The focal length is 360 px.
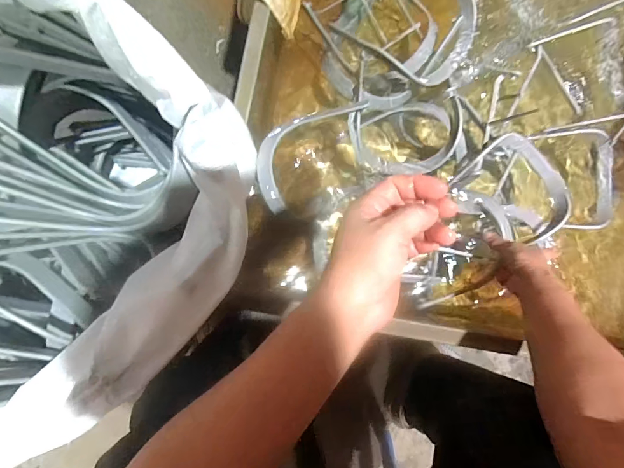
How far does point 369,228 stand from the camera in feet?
0.736

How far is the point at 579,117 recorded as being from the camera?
57.9 cm

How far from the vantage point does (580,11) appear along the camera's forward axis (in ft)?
1.810

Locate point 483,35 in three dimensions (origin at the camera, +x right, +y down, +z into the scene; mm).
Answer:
(266, -308, 542)

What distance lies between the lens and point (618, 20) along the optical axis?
55.4cm

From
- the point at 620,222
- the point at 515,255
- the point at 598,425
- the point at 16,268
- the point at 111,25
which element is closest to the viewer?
the point at 111,25

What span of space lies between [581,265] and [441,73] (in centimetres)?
44.3

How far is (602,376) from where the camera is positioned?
29.6 cm

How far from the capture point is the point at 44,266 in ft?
1.176

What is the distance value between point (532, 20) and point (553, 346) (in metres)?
0.503

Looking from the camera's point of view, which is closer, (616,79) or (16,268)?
(16,268)

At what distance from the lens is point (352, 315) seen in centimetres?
22.1

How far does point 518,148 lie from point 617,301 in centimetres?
35.6

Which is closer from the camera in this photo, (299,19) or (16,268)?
(16,268)

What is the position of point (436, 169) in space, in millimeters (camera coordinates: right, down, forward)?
(196, -101, 552)

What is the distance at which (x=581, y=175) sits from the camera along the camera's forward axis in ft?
2.076

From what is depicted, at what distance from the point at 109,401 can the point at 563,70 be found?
2.410ft

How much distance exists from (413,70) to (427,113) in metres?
0.072

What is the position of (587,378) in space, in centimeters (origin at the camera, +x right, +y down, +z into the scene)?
(24.1, 12.6, 30.1)

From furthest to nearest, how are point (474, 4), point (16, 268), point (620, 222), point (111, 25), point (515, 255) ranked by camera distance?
point (620, 222)
point (474, 4)
point (515, 255)
point (16, 268)
point (111, 25)

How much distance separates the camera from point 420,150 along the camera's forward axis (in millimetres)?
633

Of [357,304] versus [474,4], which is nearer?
[357,304]

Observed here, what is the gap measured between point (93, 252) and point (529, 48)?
2.209 feet
